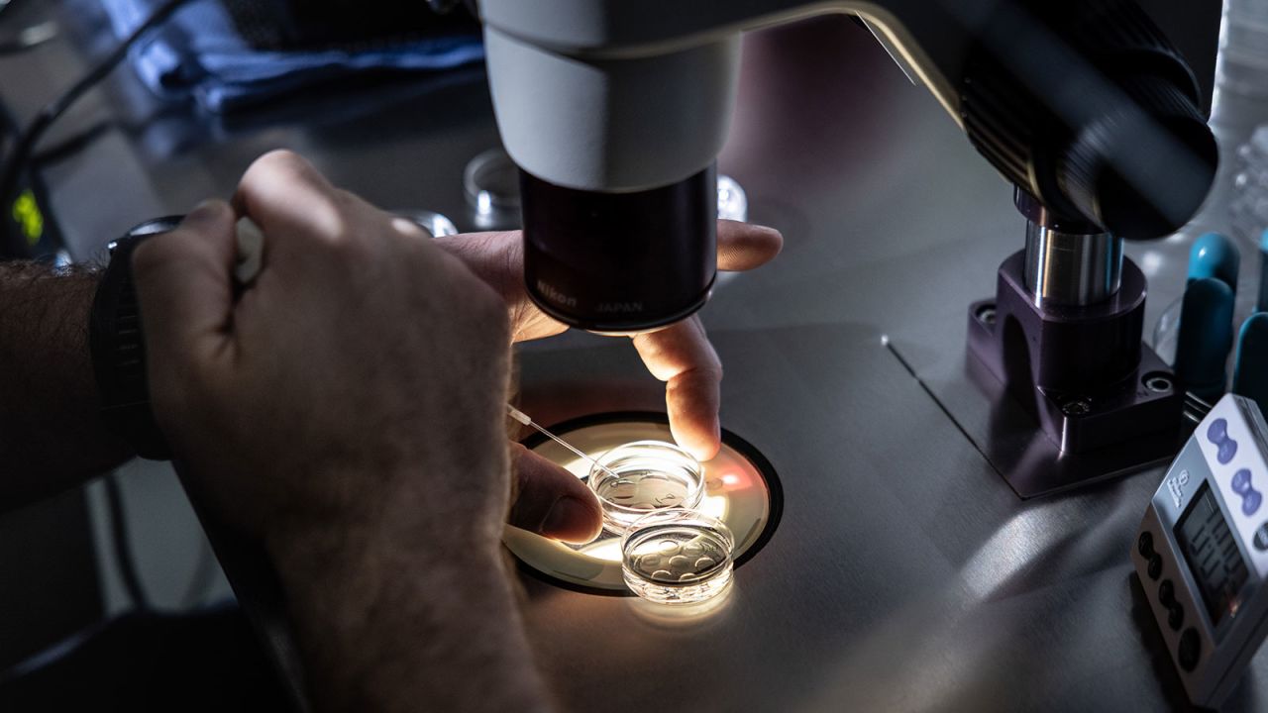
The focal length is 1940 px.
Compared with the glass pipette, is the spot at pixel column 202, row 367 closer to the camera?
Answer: yep
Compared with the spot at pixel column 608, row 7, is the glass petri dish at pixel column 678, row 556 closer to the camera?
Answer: nope
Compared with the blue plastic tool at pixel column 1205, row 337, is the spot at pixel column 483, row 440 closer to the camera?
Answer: yep
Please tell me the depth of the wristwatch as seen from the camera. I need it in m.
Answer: roughly 0.626 m
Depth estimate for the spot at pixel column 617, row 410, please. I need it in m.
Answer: roughly 0.659 m
